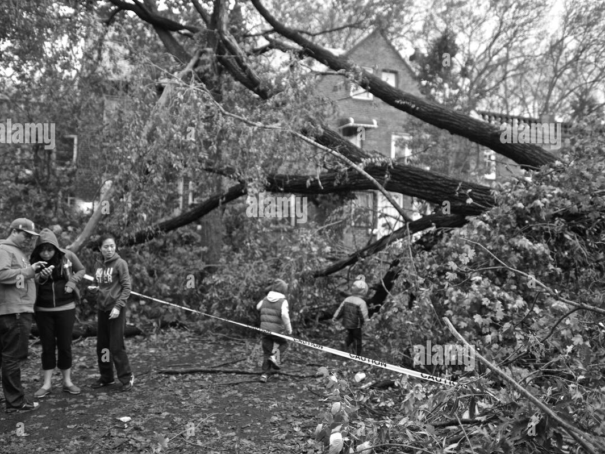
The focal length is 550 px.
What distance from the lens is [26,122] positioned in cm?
885

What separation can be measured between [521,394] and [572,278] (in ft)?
12.3

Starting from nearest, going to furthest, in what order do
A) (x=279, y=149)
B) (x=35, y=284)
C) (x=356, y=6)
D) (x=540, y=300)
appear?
(x=35, y=284)
(x=540, y=300)
(x=279, y=149)
(x=356, y=6)

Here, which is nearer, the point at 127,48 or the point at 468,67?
the point at 127,48

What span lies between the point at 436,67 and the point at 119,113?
62.8 ft

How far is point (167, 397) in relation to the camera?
18.3 feet

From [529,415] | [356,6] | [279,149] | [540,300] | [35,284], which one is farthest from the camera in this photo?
[356,6]

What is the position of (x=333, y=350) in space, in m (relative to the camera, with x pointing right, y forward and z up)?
(0.35, 6.15, -1.39)

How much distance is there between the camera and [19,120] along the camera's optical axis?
8.90 m

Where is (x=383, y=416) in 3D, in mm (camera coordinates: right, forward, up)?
(700, 4747, -1635)

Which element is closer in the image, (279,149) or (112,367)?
(112,367)

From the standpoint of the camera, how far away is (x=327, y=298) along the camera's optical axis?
29.3ft

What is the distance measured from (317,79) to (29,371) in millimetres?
5913

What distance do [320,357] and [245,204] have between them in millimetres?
3915

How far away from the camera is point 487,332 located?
584 centimetres

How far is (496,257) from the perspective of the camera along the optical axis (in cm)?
607

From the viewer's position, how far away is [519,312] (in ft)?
19.0

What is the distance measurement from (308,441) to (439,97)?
71.4 feet

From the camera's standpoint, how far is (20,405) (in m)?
4.79

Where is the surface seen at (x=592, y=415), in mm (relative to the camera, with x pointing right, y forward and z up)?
(1632, 3151, -1063)

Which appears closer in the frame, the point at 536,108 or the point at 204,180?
the point at 204,180

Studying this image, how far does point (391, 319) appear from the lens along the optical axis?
258 inches

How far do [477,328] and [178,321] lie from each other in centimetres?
503
